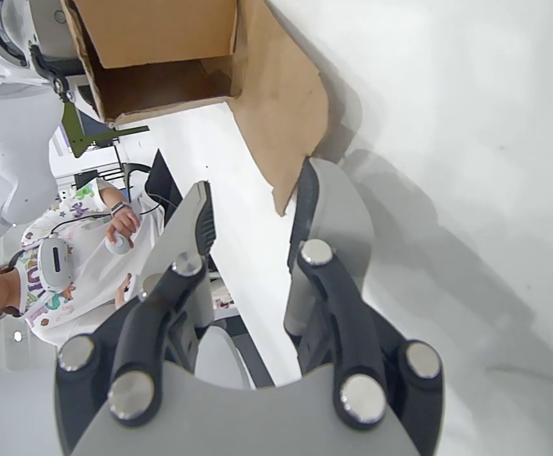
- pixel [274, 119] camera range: 13.0 centimetres
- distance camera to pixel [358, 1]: 8.0 centimetres
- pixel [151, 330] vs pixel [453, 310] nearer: pixel [151, 330]
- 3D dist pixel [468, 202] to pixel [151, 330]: 8.2 centimetres
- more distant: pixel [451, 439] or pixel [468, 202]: pixel [451, 439]
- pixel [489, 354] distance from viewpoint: 9.0 centimetres
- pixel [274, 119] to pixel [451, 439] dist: 14.2 centimetres
